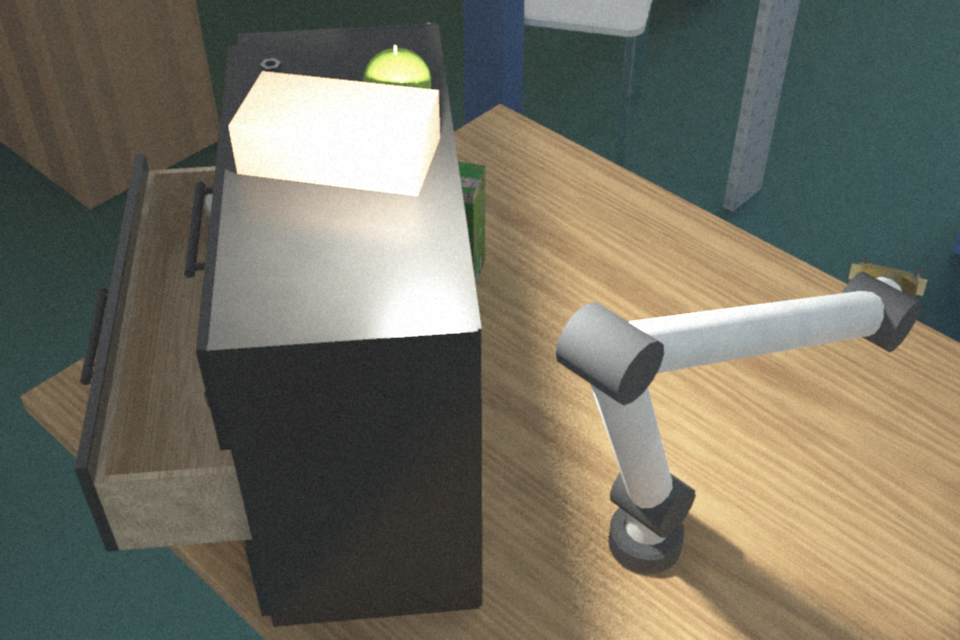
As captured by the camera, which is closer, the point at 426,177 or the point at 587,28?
the point at 426,177

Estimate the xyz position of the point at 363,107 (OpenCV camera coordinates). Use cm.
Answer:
(-11.2, -20.4, 111.3)

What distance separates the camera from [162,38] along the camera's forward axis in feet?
10.206

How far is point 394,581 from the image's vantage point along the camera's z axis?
1221mm

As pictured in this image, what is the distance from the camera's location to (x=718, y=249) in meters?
1.705

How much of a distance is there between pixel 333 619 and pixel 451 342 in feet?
1.427

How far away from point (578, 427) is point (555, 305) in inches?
8.82

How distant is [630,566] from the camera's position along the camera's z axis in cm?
130.0

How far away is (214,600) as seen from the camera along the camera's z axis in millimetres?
2318

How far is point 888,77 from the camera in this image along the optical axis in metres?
3.675

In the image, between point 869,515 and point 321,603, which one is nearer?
point 321,603

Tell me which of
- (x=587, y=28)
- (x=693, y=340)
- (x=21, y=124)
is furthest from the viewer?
(x=21, y=124)

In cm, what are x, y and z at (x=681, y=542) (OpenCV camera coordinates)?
(22.5, 24.9, 129.8)

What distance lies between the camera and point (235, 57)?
4.272ft

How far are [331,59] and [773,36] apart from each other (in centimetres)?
183.8

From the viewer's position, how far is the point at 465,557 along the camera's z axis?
47.38 inches

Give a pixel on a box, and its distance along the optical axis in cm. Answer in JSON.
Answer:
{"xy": [336, 132], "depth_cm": 108.3}

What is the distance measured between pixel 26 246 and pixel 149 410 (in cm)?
202.5
